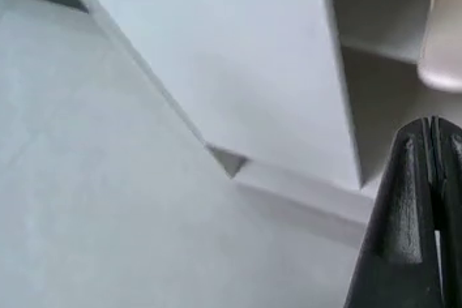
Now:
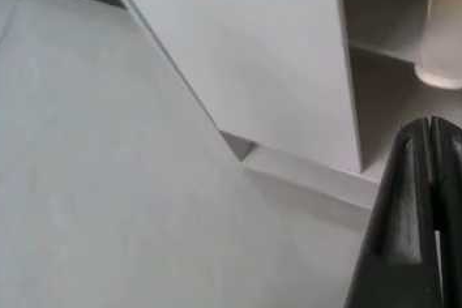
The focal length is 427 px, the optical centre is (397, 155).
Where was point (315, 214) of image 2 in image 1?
[310, 232]
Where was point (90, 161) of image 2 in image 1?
[72, 179]
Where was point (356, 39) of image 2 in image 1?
[351, 36]
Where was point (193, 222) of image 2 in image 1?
[180, 243]
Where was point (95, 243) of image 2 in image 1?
[75, 268]
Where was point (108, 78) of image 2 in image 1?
[94, 92]
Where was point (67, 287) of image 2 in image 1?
out of view
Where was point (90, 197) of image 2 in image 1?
[71, 218]
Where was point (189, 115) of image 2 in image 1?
[178, 128]
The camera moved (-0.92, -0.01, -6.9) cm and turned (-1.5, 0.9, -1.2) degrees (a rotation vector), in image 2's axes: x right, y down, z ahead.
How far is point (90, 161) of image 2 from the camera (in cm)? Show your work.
In image 1: (72, 179)
Lens distortion: small
With the camera's turn undone = (72, 179) rotated by (1.5, -0.9, 1.2) degrees = (61, 161)
Shift in x = 61 - 90 = -29 px
Pixels from centre = 61 - 397 = -336 px
Depth = (focal length × move right - pixels from centre × move ahead) / shift = (427 × (-0.92) - (-336) × (-6.9)) / (-29) = (-392.84 - 2318.4) / (-29) = -2711.24 / (-29) = 93.5 cm
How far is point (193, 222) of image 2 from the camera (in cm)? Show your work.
In image 1: (180, 243)
Lens distortion: small
With the camera's turn undone = (180, 243) rotated by (1.5, -0.9, 1.2) degrees = (171, 227)
Shift in x = 171 - 193 = -22 px
Pixels from centre = 171 - 397 = -226 px
Depth = (focal length × move right - pixels from centre × move ahead) / shift = (427 × (-0.92) - (-226) × (-6.9)) / (-22) = (-392.84 - 1559.4) / (-22) = -1952.24 / (-22) = 88.7 cm
